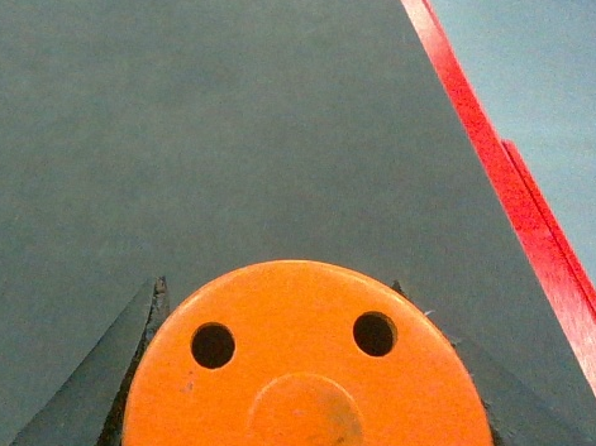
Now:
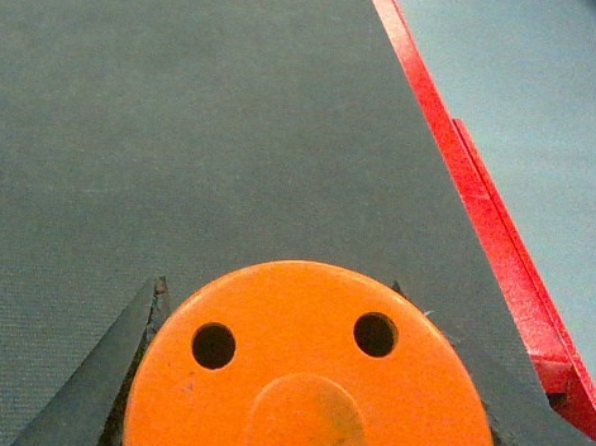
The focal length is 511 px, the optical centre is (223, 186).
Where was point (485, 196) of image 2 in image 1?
[544, 231]
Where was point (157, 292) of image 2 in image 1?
on the gripper
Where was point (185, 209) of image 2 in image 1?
[206, 268]
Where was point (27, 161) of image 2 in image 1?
[34, 220]
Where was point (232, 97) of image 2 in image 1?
[255, 131]
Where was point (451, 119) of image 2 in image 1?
[499, 140]
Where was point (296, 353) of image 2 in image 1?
moved
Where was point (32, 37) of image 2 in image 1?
[40, 75]
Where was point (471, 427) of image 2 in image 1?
on the gripper
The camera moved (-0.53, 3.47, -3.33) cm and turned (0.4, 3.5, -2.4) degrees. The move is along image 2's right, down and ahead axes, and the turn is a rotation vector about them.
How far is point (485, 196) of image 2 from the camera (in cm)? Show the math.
In image 1: (544, 231)
Lens distortion: small
Corrected for the turn = (544, 231) rotated by (-0.4, -3.5, 2.4) degrees = (500, 245)
Parallax in y = 245 - 196 = 49 px
Pixels from centre = 245 - 186 = 59 px
Depth = (focal length · move down - pixels from centre · move ahead) / parallax = (511 · 3.47 - 59 · (-3.33)) / 49 = (1773.17 - (-196.47)) / 49 = 1969.64 / 49 = 40.2 cm
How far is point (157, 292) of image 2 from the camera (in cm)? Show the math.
In image 1: it moves with the camera, so can't triangulate
Depth ≈ 8.4 cm
